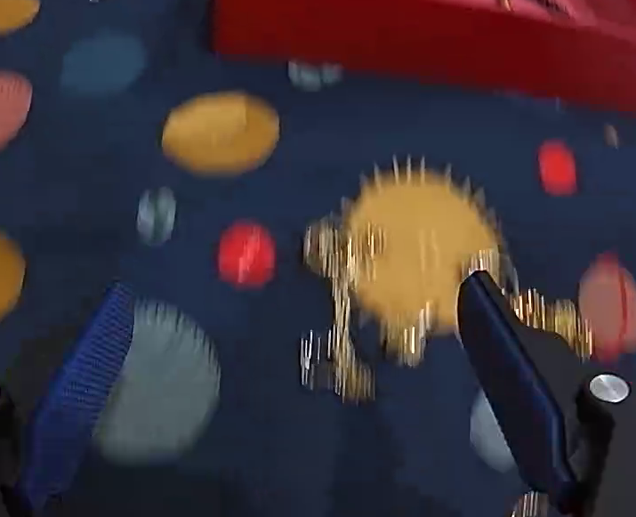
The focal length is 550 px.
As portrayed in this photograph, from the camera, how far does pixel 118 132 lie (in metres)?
0.20

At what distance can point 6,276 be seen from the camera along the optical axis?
0.551ft

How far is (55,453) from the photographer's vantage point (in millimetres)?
75

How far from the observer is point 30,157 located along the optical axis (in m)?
0.19

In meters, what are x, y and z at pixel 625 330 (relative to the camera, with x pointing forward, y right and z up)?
(0.194, 0.122, -0.035)

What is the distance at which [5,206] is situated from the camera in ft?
0.59

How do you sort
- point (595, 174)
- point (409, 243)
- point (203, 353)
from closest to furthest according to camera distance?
point (203, 353)
point (409, 243)
point (595, 174)

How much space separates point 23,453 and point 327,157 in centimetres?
17.0

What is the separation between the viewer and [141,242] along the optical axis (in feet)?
0.60

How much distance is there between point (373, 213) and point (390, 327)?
0.150ft

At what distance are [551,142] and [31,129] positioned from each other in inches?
9.10

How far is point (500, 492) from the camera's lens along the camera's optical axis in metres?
0.16

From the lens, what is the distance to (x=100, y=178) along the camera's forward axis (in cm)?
19.4

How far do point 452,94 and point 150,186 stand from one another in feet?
0.47

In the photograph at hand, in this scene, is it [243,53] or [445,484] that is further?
[243,53]

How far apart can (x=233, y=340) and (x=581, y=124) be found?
19.4 centimetres

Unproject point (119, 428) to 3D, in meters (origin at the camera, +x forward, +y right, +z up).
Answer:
(0.153, -0.058, -0.054)

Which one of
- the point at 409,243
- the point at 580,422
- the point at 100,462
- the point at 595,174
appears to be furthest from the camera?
the point at 595,174

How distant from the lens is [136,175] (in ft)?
0.65

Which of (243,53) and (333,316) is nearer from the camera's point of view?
(333,316)

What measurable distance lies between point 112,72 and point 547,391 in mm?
217

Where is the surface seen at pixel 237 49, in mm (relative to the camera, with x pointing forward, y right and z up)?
(233, -37, 94)
